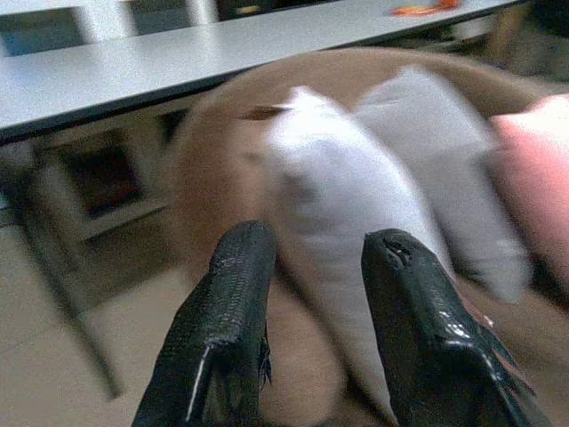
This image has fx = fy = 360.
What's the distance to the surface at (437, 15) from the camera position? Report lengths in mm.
1027 mm
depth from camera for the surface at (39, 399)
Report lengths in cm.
87 cm
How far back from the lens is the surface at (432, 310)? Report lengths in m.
0.06 m
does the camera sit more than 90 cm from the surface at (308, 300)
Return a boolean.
false
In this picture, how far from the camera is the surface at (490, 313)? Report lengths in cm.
57 cm
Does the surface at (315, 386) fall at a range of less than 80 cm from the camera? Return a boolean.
true
